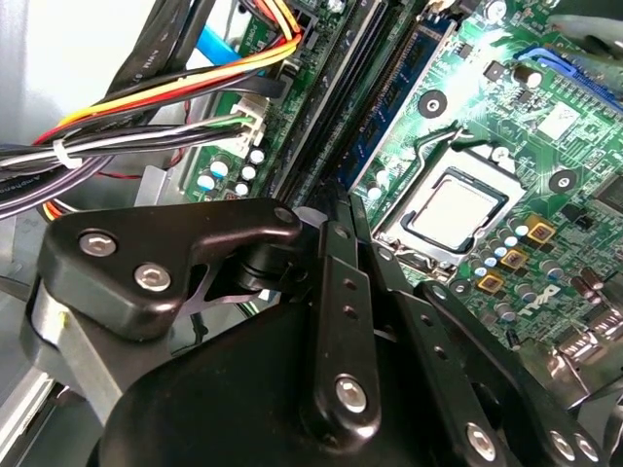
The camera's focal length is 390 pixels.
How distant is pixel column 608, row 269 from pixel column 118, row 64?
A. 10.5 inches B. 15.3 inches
A

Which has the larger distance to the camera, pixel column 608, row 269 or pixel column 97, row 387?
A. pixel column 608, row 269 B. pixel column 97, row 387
A

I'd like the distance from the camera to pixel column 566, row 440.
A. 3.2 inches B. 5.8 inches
A

